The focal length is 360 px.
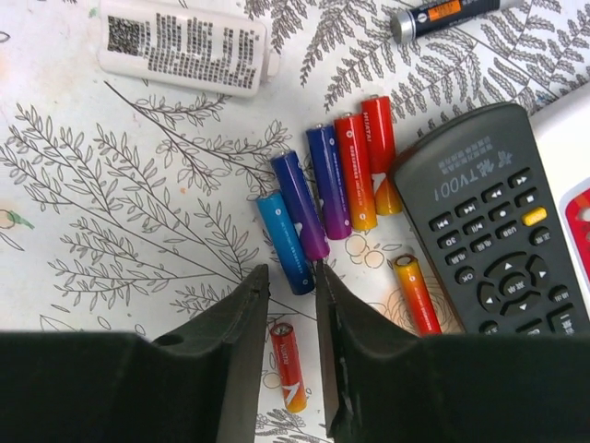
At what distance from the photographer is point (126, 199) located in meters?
0.140

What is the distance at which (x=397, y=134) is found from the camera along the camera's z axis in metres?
0.136

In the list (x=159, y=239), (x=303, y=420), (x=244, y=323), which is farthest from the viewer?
(x=303, y=420)

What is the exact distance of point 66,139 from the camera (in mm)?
132

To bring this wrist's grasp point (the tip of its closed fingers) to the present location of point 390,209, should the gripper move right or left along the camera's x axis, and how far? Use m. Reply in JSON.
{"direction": "right", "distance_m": 0.037}

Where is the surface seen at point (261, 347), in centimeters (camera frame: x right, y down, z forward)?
(-1.1, 3.8, 11.4)

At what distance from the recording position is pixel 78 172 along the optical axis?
0.136 metres

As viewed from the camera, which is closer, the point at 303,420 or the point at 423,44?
the point at 423,44

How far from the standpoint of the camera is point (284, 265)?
14.3 cm

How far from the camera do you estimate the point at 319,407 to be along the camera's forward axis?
0.580ft

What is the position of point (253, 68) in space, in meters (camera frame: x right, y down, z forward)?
(-0.014, -0.053, 0.122)

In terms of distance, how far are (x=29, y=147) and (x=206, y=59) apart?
7.4 cm

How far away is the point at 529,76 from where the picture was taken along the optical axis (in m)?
0.132

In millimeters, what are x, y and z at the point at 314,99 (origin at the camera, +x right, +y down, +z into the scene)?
(7, -46, 131)

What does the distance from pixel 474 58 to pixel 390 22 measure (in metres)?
0.033

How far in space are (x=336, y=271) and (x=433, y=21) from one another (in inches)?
3.83

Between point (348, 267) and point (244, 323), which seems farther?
point (348, 267)

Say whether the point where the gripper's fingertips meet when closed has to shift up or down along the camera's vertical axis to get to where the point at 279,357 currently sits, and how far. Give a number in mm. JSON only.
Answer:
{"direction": "down", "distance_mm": 38}

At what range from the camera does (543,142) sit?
0.124 m

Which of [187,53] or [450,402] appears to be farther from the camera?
[187,53]

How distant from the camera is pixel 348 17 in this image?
0.404ft

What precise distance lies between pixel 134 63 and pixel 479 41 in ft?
0.399

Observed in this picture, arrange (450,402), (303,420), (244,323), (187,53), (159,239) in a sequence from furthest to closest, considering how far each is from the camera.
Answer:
1. (303,420)
2. (159,239)
3. (187,53)
4. (244,323)
5. (450,402)

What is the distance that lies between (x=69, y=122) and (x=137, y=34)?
4.0cm

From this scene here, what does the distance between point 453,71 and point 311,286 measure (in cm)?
9.7

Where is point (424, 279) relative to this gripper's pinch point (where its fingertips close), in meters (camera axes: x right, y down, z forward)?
(0.057, 0.004, 0.005)

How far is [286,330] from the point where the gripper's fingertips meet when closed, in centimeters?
2.6
